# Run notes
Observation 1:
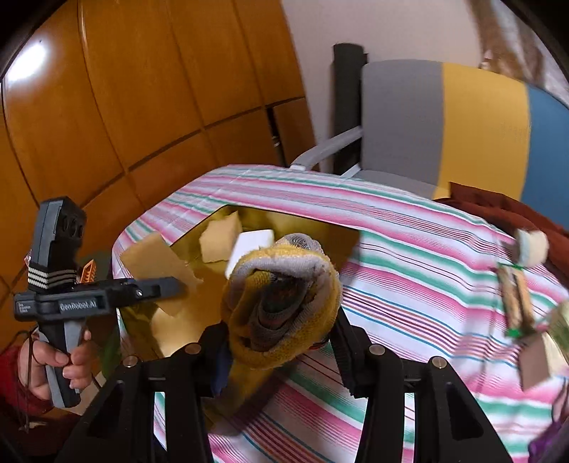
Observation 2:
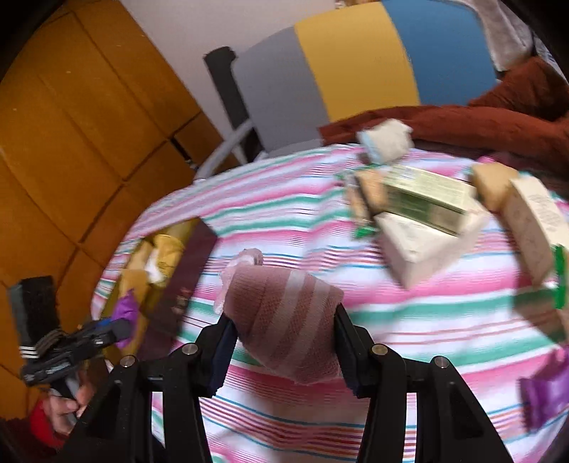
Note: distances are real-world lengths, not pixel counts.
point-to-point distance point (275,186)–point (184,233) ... 0.183 m.
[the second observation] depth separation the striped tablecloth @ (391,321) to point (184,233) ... 0.209 m.
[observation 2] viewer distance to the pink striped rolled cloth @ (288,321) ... 0.095 m.
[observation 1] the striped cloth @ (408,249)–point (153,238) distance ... 0.313 m.
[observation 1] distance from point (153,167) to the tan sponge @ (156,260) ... 0.750 m.
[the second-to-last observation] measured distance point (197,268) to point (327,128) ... 1.305 m.
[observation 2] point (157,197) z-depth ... 1.012 m.
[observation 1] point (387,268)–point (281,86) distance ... 1.231 m.
